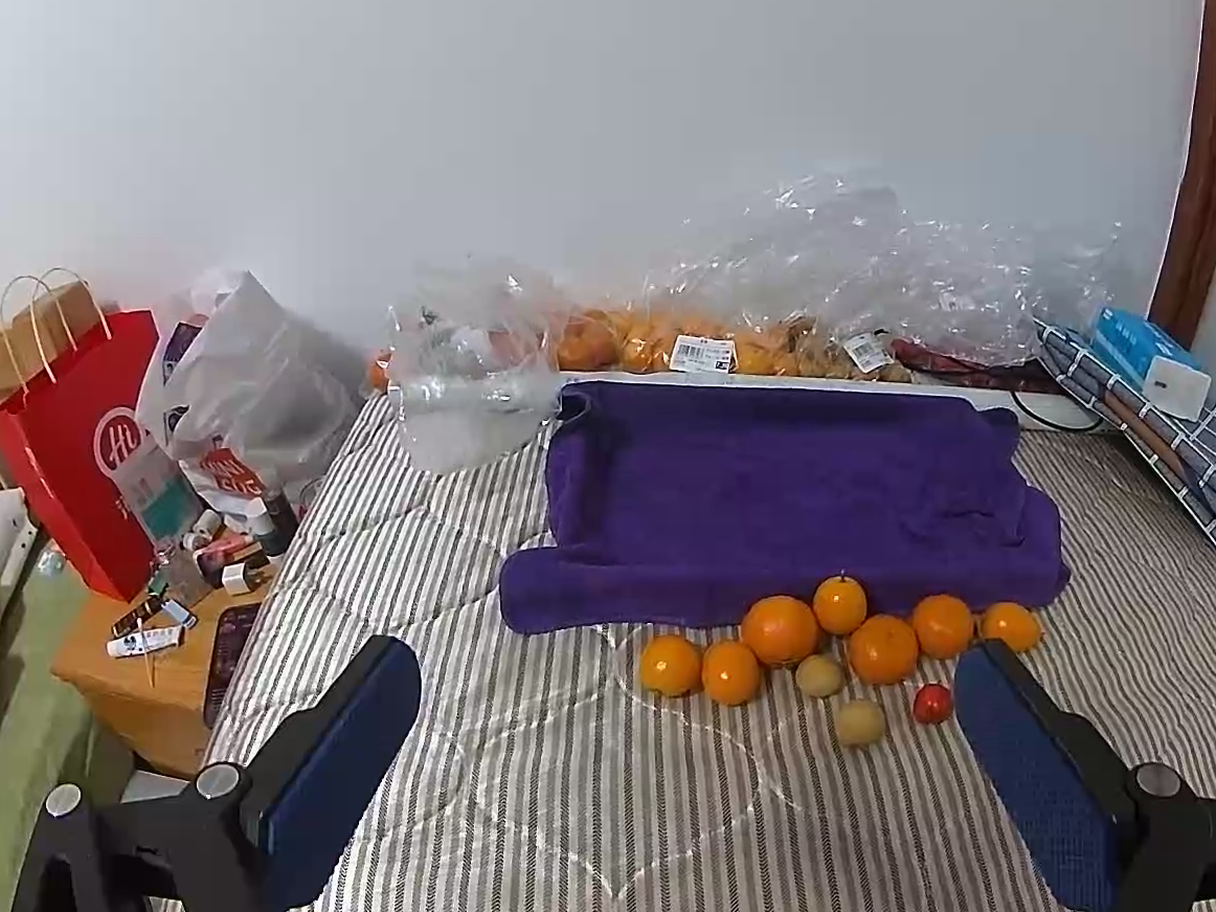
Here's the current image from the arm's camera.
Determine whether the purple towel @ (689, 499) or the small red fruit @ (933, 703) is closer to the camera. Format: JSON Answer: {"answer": "small red fruit"}
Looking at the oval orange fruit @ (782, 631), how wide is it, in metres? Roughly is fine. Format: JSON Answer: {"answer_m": 0.04}
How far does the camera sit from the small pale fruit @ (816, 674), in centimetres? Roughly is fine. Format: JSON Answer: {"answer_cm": 33}
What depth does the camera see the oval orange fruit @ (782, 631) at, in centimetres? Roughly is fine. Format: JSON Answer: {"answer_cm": 34}
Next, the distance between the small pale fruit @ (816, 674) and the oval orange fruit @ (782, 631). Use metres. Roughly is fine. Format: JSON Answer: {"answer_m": 0.03}
